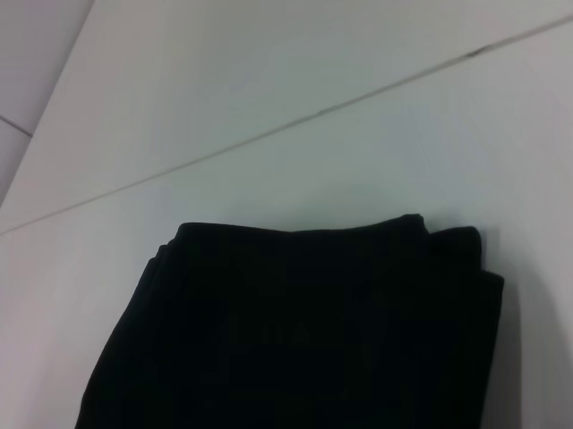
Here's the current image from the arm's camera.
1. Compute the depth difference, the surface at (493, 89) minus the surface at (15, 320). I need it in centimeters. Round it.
-27
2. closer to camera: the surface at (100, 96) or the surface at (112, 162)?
surface at (112, 162)
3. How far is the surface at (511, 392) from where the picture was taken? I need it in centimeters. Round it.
22
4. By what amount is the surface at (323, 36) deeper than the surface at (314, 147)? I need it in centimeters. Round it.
6
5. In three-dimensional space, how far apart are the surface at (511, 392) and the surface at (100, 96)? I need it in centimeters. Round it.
65
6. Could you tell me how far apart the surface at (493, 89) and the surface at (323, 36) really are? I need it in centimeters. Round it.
18
